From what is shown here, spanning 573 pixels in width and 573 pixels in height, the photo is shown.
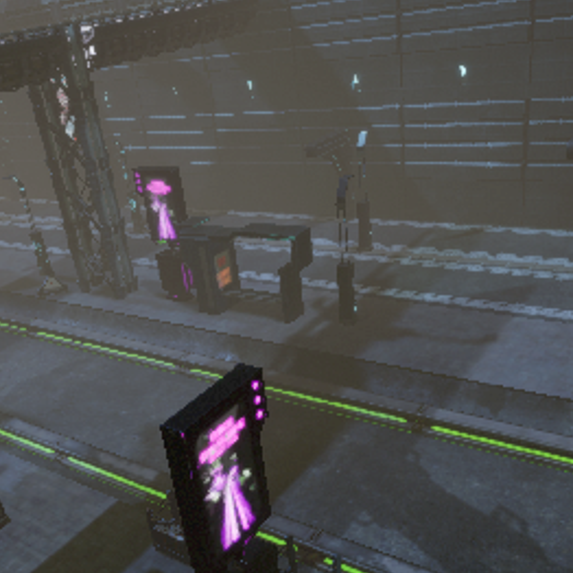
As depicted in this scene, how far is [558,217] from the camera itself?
35046mm

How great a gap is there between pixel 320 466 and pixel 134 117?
3264cm

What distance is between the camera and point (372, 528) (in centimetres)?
1866

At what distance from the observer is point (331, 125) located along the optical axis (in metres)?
39.6

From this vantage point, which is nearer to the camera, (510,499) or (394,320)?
(510,499)

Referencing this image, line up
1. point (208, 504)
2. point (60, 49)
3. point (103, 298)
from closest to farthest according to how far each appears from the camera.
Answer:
point (208, 504) → point (60, 49) → point (103, 298)

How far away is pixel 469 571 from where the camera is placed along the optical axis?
17.0m

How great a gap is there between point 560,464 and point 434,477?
347cm

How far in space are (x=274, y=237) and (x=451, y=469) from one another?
11.2 meters

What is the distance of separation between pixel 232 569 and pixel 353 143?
29.6 m

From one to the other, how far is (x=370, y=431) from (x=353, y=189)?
1969 centimetres

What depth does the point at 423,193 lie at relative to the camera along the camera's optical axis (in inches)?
1504

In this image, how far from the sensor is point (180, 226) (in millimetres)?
29962

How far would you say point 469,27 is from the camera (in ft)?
112

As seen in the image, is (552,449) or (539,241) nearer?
(552,449)

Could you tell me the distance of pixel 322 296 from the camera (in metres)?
31.0

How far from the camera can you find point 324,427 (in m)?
23.4

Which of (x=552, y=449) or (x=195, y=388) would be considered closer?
(x=552, y=449)

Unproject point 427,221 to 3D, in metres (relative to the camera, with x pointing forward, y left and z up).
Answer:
(38.57, -7.21, 3.12)

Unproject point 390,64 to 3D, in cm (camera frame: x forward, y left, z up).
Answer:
(3670, -486, 1060)

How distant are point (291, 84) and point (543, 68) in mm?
12883

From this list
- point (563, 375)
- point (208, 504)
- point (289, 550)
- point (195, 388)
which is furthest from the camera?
point (195, 388)

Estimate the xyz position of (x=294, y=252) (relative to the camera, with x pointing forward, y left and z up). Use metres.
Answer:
(27.29, -0.17, 1.14)
